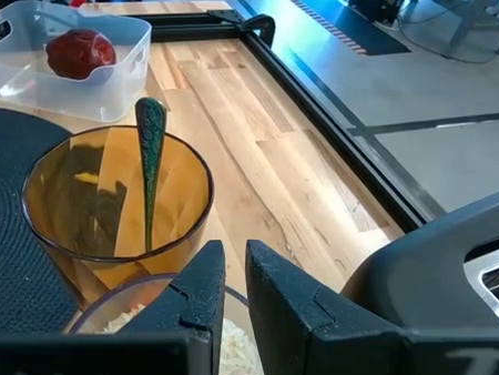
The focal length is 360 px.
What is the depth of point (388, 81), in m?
2.41
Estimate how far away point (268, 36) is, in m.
0.68
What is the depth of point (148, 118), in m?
0.19
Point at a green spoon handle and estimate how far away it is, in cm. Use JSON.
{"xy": [150, 144], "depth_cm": 20.0}
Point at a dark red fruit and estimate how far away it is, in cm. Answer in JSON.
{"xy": [80, 52], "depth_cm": 45.5}
